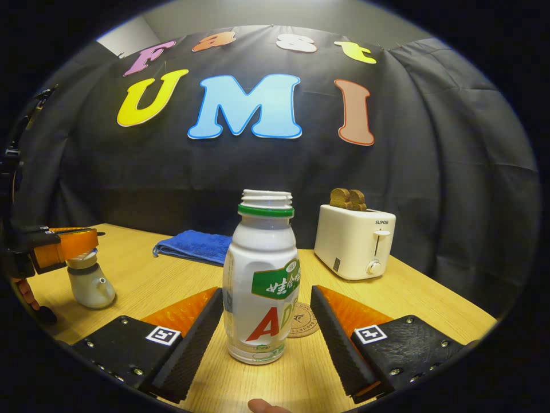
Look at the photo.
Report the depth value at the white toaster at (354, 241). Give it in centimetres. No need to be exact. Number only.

32

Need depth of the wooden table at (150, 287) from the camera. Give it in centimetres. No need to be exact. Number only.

23

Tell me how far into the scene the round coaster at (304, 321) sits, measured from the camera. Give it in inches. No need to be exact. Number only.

8

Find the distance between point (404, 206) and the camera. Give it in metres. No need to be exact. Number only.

0.53

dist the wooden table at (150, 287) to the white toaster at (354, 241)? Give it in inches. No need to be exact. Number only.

15

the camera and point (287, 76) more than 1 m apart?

Nope.

